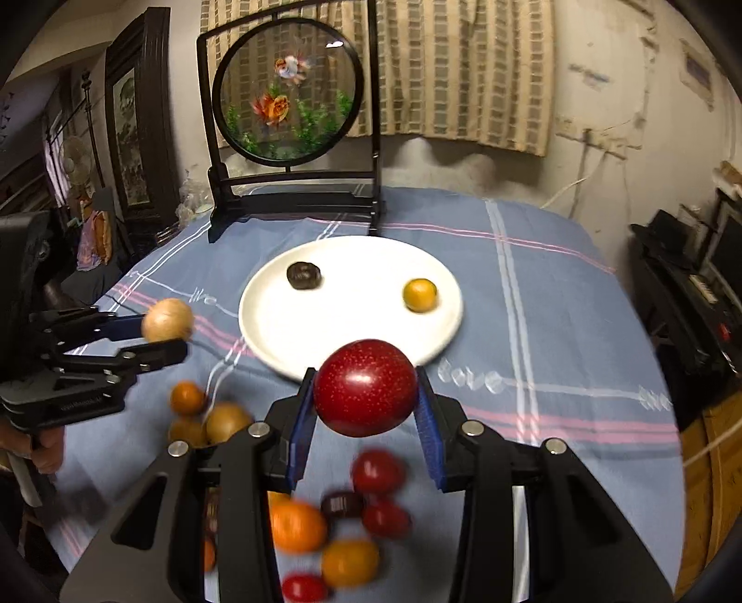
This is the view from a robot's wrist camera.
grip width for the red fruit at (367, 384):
38 mm
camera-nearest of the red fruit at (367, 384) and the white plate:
The red fruit
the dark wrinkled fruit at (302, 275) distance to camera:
361 mm
